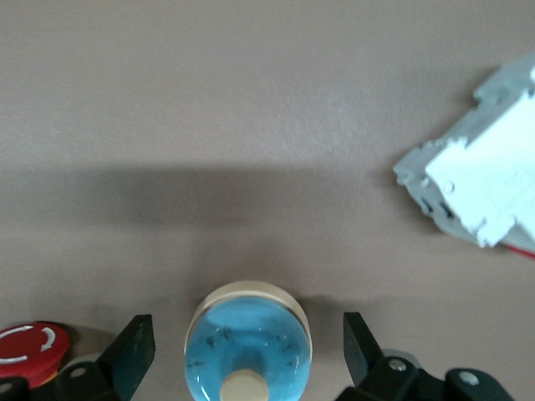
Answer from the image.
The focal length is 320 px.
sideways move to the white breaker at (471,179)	Right: 8.9 centimetres
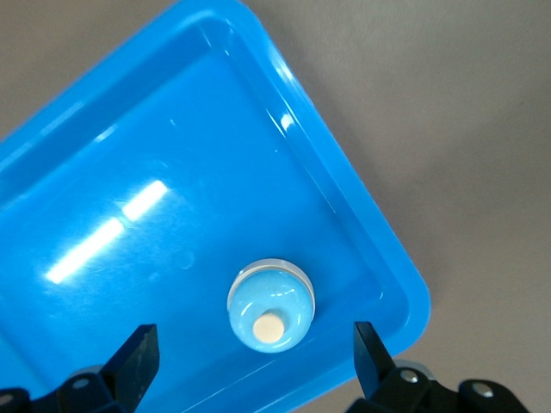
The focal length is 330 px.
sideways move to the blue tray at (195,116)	Left: 4.6 centimetres
